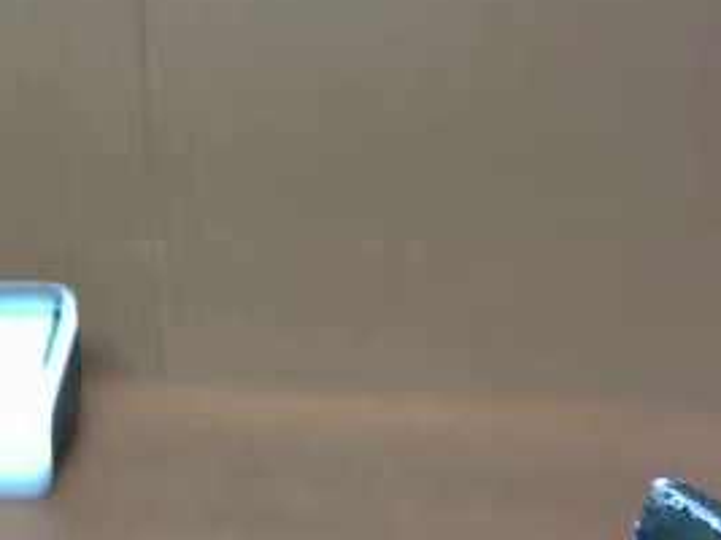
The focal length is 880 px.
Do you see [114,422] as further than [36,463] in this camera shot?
Yes

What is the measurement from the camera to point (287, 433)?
633 millimetres

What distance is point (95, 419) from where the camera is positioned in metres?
0.638

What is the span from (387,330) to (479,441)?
0.105 meters

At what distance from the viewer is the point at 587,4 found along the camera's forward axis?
0.593 metres

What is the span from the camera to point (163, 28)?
0.607 m

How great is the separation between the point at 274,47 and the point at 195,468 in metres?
0.295

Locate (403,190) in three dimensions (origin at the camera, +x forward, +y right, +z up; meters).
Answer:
(0.642, 0.028, 0.058)

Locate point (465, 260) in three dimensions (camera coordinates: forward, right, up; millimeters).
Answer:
(659, 73, 8)

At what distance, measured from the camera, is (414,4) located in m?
0.596

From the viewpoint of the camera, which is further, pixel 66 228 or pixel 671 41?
pixel 66 228

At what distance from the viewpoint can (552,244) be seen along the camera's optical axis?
2.141ft

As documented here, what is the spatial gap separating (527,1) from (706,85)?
5.00 inches

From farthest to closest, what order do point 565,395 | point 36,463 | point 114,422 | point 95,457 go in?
point 565,395, point 114,422, point 95,457, point 36,463

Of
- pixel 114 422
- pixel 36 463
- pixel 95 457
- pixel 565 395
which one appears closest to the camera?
pixel 36 463

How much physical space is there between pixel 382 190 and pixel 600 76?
0.163m

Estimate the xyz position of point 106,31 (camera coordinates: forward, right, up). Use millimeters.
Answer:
(609, -184, 174)

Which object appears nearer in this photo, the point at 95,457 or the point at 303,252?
the point at 95,457

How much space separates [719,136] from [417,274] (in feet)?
0.717

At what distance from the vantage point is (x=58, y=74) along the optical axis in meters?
0.620

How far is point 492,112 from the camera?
620mm

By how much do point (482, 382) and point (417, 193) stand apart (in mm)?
155

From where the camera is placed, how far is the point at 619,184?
636 mm
